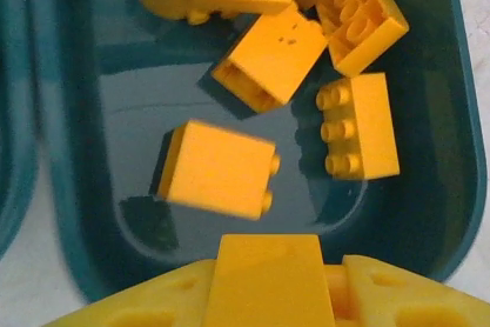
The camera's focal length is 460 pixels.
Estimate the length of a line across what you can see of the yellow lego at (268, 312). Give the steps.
True size ≈ 1.7 cm
Endpoints: (206, 312), (333, 312)
Apparent size = 333 - 206 = 127 px
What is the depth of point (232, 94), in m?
0.222
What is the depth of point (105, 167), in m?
0.193
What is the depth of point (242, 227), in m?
0.215
